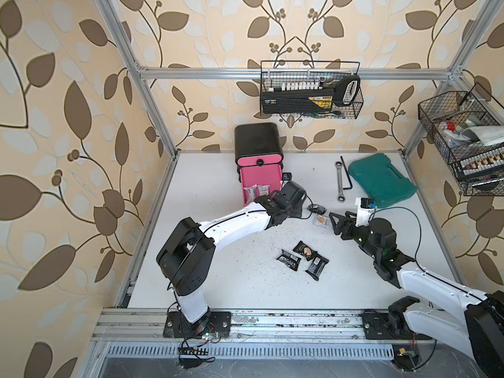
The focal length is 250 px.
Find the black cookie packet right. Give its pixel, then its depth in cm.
(315, 268), 85.6 cm
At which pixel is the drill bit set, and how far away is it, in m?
(487, 162), 0.686 m
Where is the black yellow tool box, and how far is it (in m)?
(323, 95), 0.823 m
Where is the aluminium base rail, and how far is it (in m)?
(304, 327), 0.764 m
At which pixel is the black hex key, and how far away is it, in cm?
(341, 157), 120.0 cm
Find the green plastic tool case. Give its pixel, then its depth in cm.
(384, 184), 108.5 cm
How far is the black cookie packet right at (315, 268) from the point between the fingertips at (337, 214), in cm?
20.5
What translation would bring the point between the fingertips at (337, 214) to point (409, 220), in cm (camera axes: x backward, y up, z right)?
14.0, 0.3, 17.3
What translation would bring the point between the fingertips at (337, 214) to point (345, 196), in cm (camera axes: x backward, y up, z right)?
-20.6, 4.6, 8.5
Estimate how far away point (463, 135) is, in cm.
76.3
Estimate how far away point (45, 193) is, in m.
0.588
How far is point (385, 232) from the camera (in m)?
0.642
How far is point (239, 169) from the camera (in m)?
1.025
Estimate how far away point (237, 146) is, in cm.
102.7
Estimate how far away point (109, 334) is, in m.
0.743
